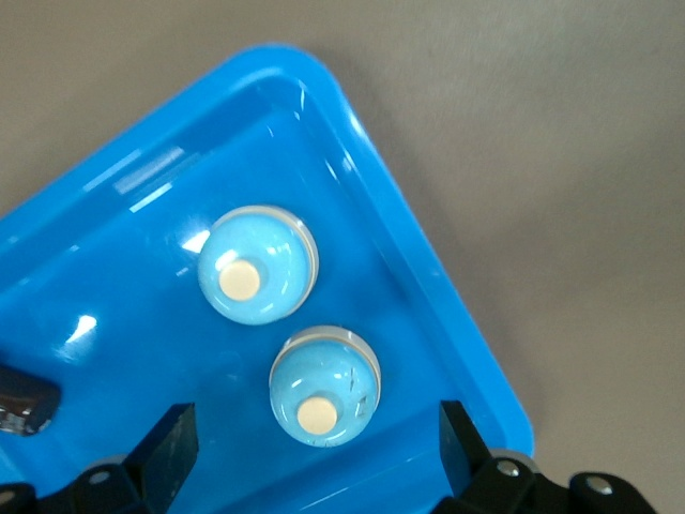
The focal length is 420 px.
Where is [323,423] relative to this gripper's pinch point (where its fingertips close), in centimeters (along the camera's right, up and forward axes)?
(0.0, -2.5, 4.8)

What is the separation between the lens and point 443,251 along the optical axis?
0.235 meters

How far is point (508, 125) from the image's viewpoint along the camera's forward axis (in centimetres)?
22.0

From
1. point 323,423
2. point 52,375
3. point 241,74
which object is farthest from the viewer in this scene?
point 52,375

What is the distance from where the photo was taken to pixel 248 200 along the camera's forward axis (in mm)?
235

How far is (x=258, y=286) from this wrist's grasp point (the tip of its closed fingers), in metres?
0.068

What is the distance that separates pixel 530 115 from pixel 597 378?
0.158 metres

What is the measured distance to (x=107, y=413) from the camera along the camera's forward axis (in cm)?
26.5

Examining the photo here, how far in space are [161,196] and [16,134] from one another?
0.094 metres

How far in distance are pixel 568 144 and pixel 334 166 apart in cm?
12.6

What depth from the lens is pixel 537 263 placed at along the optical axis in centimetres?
23.2

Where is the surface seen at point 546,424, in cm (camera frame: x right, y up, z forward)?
(12.3, -10.1, 25.0)

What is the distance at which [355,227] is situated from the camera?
0.765ft

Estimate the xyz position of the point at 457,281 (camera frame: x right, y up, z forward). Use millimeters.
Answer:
(65, -13, 237)

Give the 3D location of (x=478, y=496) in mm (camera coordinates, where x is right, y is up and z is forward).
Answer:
(30, -53, 91)

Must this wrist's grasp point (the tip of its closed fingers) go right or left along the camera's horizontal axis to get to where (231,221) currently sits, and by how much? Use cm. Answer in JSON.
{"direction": "left", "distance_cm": 4.6}

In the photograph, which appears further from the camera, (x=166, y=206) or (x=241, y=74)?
(x=166, y=206)

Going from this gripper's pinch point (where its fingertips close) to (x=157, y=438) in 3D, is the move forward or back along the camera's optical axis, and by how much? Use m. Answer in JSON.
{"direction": "back", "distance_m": 0.041}

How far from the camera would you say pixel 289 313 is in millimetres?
223

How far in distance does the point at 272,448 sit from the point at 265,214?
0.497 feet

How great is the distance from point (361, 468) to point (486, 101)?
0.230 metres

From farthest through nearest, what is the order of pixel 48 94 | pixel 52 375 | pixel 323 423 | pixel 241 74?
pixel 52 375
pixel 48 94
pixel 323 423
pixel 241 74

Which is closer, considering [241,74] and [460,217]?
[241,74]

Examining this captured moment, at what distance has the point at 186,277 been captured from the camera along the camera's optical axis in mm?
245

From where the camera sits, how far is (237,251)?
204 millimetres

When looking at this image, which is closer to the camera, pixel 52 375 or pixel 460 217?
pixel 460 217

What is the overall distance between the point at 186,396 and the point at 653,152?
303 mm
